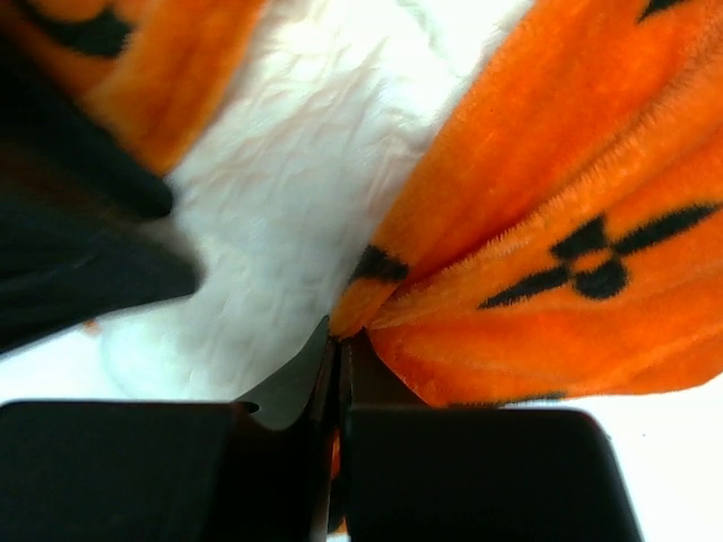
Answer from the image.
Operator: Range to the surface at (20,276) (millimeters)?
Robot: About 103 millimeters
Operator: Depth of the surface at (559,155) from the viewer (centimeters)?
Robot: About 13 centimeters
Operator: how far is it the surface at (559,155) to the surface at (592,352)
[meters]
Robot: About 0.07 meters
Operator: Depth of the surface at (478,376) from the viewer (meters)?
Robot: About 0.16 meters
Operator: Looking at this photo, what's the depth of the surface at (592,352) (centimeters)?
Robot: About 16 centimeters
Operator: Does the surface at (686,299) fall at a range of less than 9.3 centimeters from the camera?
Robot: No
